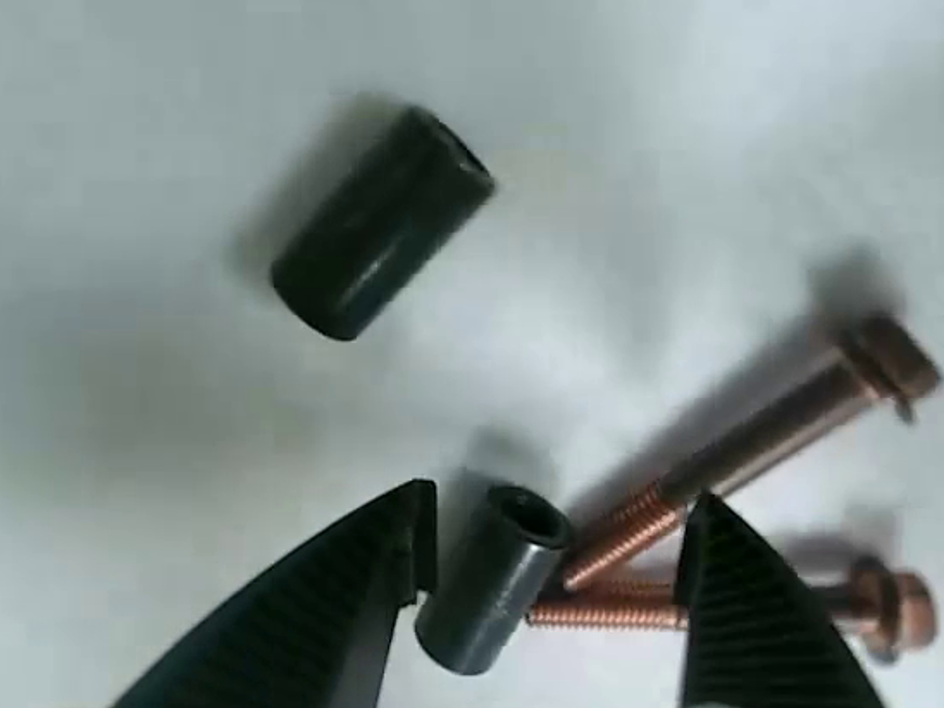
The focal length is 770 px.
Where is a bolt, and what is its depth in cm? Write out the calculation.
Position in the image: (874, 364)
Endpoints: (564, 586), (921, 348)
Size in the image = √((921 − 564)² + (586 − 348)²) = 429 px
Actual size ≈ 7.4 cm
Depth = focal length × actual size / size in the image = 770 × 7.4 / 429 = 13.3 cm
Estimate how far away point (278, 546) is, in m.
0.152
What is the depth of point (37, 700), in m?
0.169
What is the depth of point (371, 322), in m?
0.125
